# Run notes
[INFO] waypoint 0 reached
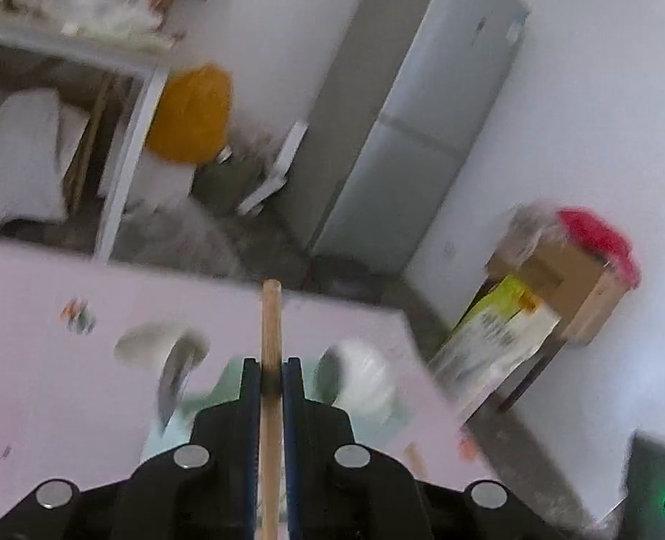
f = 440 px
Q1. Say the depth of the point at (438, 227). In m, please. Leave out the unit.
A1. 2.32

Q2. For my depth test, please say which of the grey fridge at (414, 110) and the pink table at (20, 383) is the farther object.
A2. grey fridge

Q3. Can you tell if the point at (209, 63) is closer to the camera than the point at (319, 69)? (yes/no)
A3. Yes

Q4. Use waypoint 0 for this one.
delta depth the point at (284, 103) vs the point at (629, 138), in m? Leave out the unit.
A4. 0.71

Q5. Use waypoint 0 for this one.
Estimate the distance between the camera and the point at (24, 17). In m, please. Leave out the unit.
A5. 0.68

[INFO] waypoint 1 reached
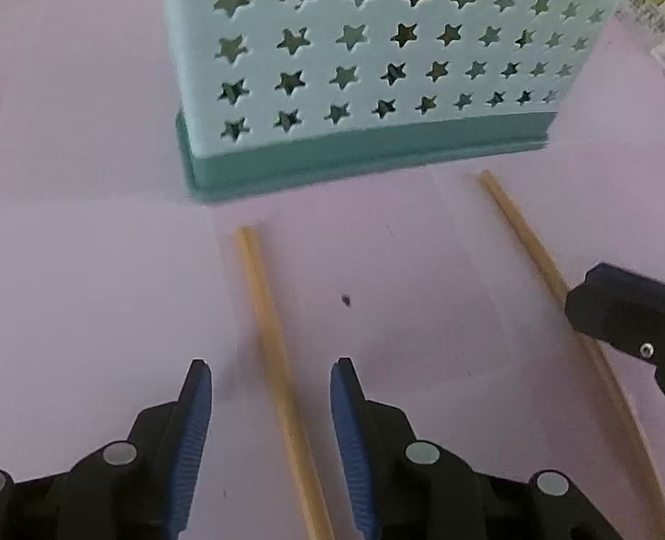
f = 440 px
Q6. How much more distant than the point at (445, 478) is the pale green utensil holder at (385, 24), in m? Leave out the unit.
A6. 0.05

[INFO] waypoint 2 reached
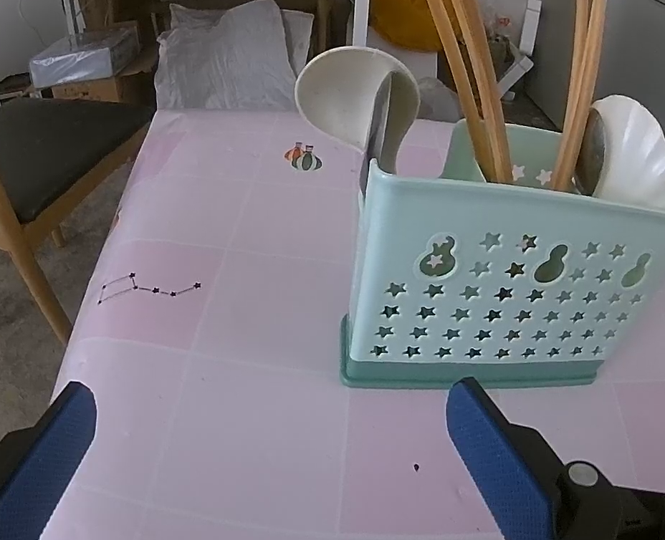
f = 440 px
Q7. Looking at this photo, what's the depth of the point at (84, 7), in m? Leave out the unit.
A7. 1.35

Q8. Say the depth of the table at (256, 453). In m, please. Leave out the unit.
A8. 0.22

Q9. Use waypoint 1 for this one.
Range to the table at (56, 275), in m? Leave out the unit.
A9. 0.14

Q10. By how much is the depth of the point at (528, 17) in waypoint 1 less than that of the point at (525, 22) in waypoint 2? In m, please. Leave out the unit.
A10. 1.55

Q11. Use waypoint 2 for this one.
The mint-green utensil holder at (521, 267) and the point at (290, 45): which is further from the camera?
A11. point at (290, 45)

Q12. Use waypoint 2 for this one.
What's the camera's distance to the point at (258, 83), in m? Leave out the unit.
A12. 1.40

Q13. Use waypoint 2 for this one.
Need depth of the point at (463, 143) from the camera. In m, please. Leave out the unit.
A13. 0.22

